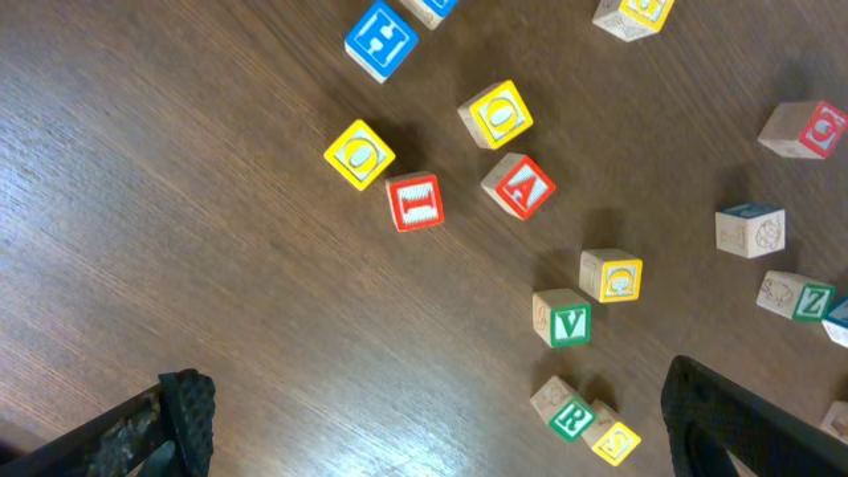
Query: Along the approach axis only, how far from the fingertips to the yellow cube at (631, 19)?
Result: Approximately 21.8cm.
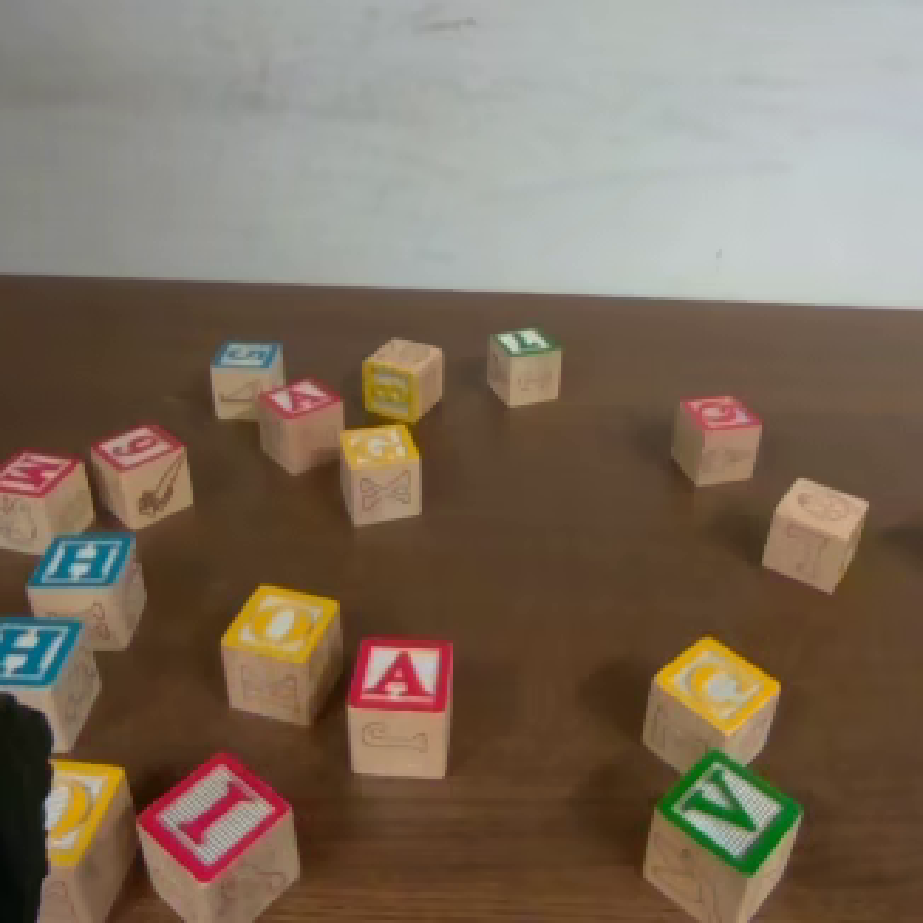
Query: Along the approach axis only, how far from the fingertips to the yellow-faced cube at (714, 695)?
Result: Approximately 14.8cm.
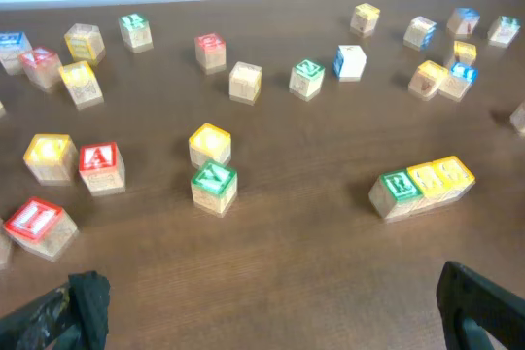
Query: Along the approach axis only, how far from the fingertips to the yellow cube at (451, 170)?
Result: Approximately 20.3cm.
